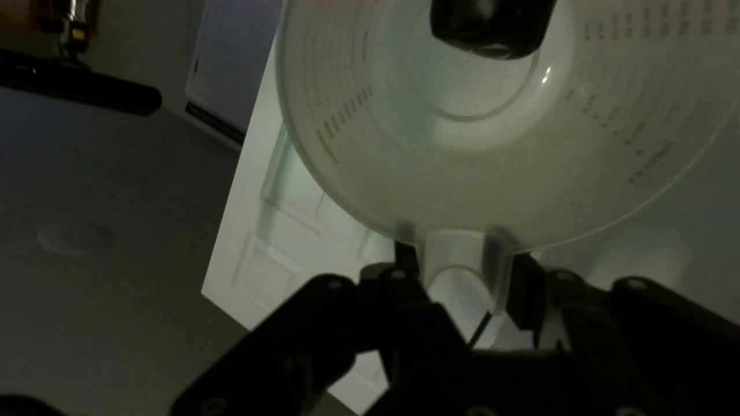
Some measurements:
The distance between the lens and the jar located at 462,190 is 0.18 metres.
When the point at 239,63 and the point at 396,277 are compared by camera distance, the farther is the point at 239,63.
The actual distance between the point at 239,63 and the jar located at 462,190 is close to 2.78 metres.
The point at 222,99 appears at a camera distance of 2.78 metres.
